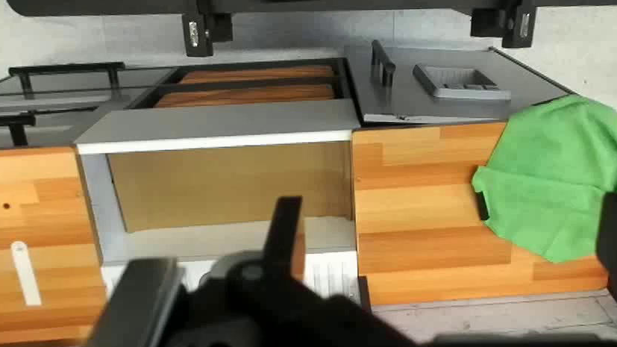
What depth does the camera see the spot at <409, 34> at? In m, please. 1.208 metres or so.
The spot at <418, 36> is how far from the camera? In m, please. Approximately 1.209 metres.
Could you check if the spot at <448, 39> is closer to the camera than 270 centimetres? Yes.
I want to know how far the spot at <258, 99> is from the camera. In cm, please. That's 88.8 centimetres.
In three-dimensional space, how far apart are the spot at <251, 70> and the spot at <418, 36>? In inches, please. Around 15.0 inches, point to point.
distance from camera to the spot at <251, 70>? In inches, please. Roughly 45.5 inches from the viewpoint.
